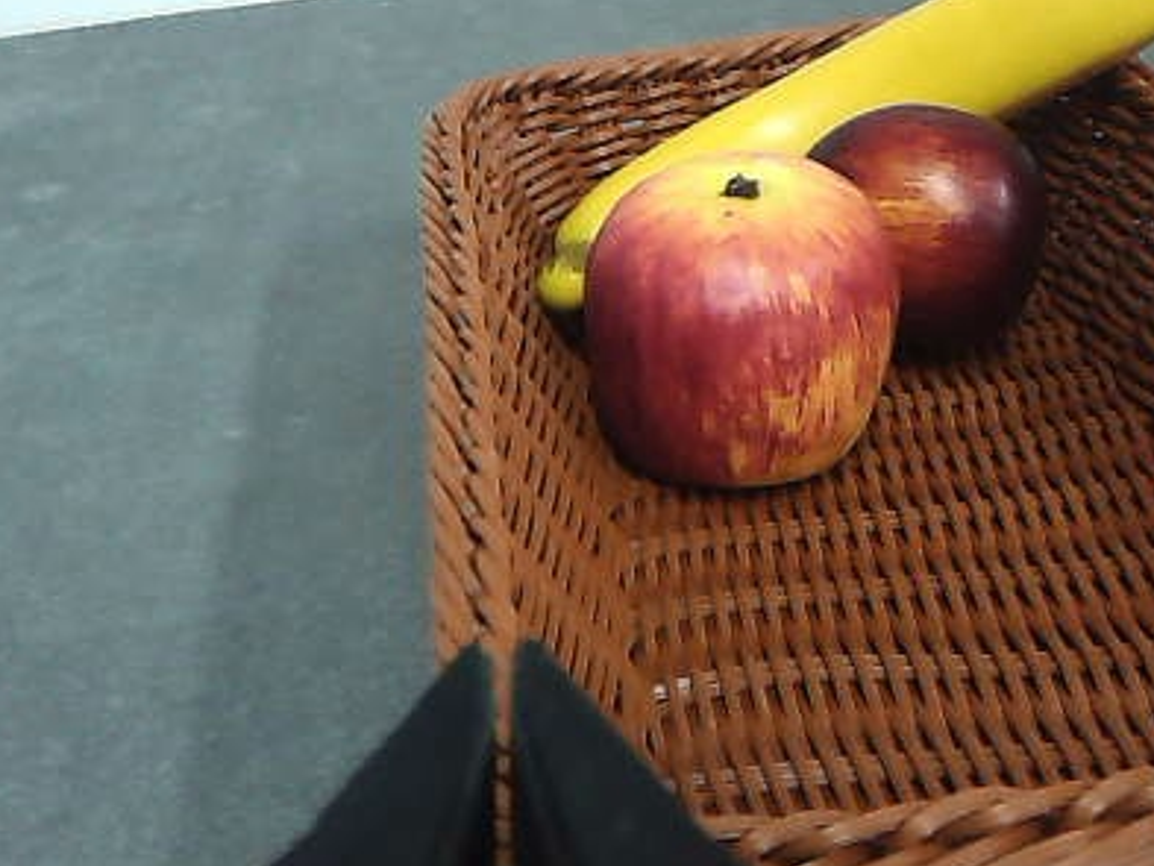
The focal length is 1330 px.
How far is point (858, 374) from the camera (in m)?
0.282
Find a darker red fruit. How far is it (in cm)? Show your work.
Position in the image: (955, 215)
Opposite edges: (901, 108), (1002, 320)
Apparent size = sqrt((1002 - 901)^2 + (320 - 108)^2) = 235 px
Real size ≈ 5.7 cm
Depth = focal length * real size / apparent size = 1330 * 5.7 / 235 = 32.3 cm
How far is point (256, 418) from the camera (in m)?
0.369
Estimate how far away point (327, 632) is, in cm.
29.5
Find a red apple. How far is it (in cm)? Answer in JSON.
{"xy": [741, 318], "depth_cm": 27.0}
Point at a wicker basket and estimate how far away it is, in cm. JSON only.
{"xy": [955, 626], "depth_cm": 26.6}
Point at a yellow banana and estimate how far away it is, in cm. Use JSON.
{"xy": [955, 51], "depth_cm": 34.7}
